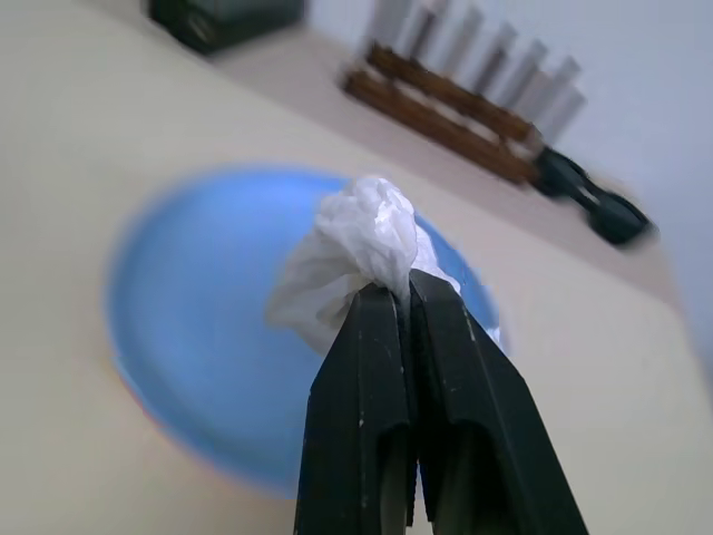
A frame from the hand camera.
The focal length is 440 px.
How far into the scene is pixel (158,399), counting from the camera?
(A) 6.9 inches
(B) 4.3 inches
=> (A) 6.9 inches
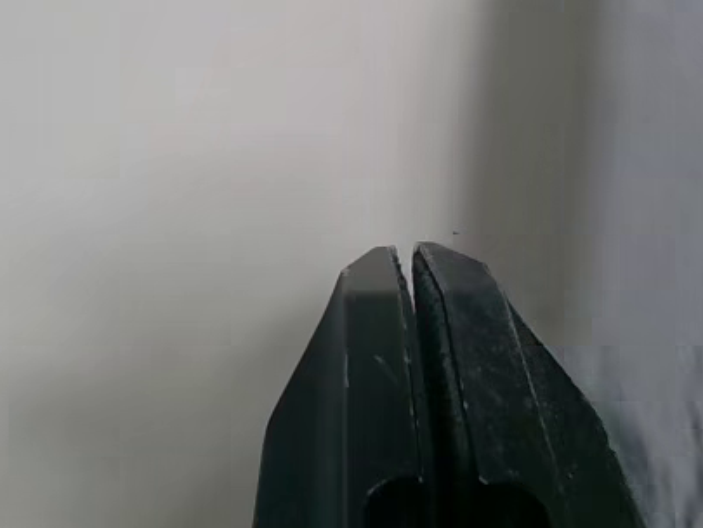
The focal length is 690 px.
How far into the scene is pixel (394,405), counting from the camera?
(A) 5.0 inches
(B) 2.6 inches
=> (B) 2.6 inches
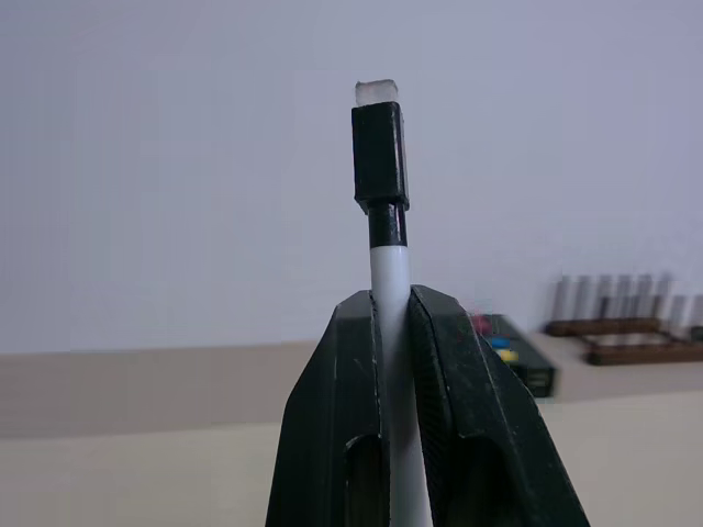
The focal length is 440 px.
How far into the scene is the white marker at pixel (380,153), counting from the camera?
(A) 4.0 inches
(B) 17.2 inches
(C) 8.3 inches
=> (A) 4.0 inches
